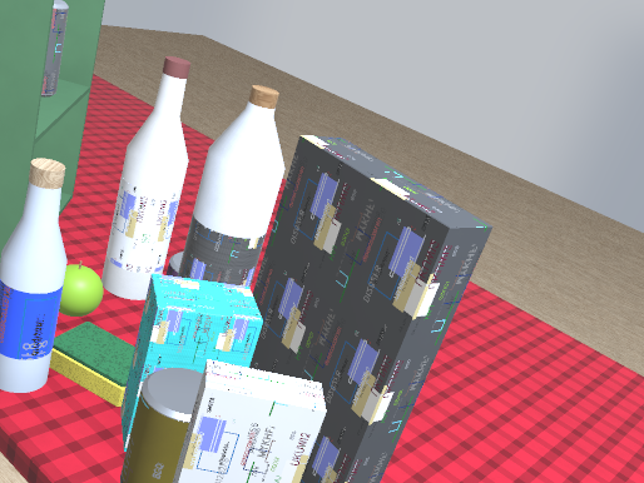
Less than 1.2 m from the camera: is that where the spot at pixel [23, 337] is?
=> Yep
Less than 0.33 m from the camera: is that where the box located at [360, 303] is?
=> Nope
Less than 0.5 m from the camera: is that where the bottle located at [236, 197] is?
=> Nope
